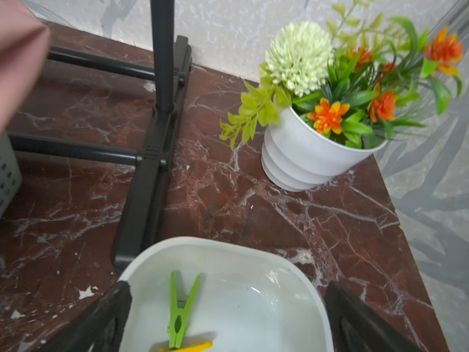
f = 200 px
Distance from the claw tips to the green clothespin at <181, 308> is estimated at 12.2 centimeters.
